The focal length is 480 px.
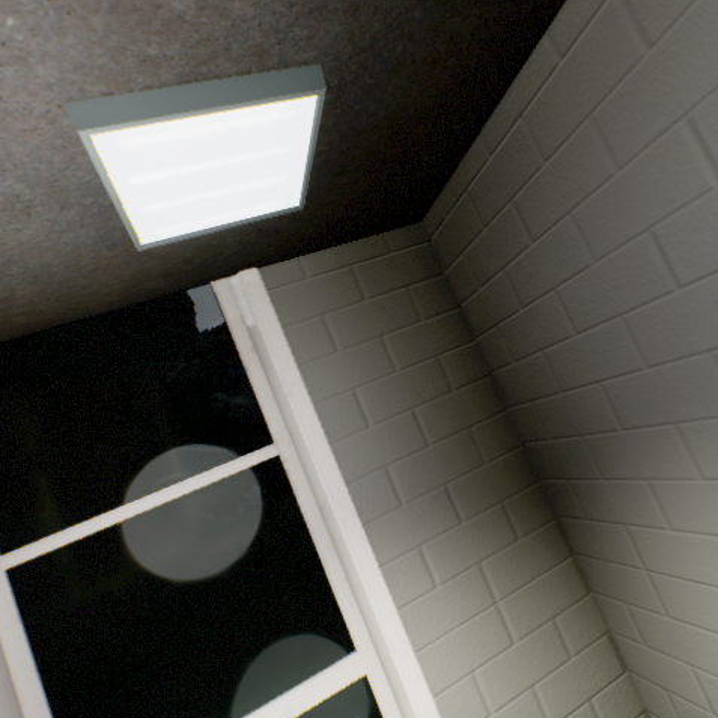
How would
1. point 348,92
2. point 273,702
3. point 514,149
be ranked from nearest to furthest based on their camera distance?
point 348,92
point 514,149
point 273,702

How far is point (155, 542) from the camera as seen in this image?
73.1 inches

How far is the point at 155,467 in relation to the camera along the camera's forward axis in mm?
1920

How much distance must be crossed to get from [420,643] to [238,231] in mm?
1627

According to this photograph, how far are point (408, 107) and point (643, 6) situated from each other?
22.9 inches

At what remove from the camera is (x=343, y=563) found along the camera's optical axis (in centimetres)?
190

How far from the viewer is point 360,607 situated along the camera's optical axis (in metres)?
1.89

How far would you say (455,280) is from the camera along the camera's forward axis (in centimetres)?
211

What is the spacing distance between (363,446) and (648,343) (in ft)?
3.51

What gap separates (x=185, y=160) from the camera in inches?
44.5

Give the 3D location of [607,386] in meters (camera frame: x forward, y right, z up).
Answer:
(1.48, 0.79, -0.09)

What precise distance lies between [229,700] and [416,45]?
2177mm

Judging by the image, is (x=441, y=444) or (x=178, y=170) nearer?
(x=178, y=170)

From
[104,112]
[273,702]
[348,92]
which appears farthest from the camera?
[273,702]

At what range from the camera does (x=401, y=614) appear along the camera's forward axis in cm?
179

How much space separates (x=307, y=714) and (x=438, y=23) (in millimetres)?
2256

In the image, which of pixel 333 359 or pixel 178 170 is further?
pixel 333 359

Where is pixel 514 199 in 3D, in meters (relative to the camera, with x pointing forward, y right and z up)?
(1.59, 0.52, 0.53)

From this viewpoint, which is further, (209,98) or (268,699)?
(268,699)

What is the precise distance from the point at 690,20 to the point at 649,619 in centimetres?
182

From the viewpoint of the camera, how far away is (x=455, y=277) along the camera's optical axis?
6.90ft

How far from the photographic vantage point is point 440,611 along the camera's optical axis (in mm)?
1821

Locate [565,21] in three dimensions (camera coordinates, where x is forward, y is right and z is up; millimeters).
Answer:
(1194, 522, 848)
